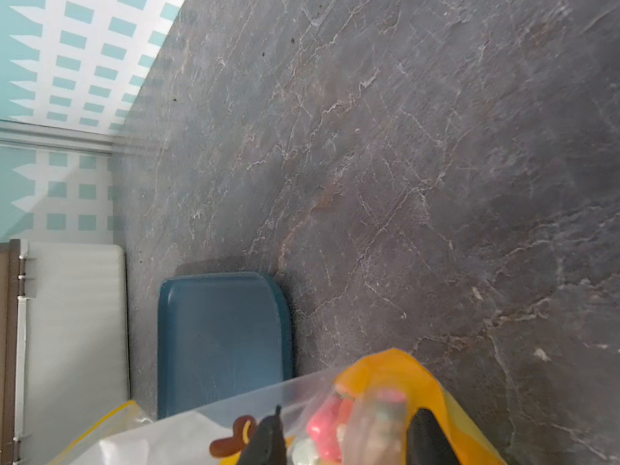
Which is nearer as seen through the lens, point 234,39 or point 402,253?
point 402,253

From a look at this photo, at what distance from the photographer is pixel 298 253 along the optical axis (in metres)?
0.27

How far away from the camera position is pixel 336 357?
9.10 inches

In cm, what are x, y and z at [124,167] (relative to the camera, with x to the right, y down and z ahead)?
(-31.5, -10.6, 71.4)

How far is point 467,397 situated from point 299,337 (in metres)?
0.12

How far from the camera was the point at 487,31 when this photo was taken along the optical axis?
0.504ft

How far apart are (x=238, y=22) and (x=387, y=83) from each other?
8.03 inches

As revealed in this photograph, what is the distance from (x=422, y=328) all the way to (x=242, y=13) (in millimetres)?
289

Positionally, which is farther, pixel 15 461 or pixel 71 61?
pixel 71 61

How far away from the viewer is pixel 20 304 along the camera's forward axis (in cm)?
58.0

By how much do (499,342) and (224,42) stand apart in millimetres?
335

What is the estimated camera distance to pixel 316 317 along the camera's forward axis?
248 mm

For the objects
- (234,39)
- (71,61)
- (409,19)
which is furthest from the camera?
(71,61)

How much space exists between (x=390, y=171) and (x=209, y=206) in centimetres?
23.9

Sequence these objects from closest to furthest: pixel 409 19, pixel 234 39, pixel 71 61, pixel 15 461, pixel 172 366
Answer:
pixel 409 19, pixel 234 39, pixel 172 366, pixel 15 461, pixel 71 61

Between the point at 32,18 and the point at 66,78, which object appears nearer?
the point at 32,18

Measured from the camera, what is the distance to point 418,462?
7.8cm

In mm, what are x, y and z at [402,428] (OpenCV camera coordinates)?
(22, 42, 92)

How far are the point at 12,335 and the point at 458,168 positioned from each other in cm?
62.9

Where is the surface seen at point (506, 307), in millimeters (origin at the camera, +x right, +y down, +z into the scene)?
(75, 26, 147)

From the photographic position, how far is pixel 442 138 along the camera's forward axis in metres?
0.17

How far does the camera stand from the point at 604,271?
0.393 feet

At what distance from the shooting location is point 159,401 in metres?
0.47
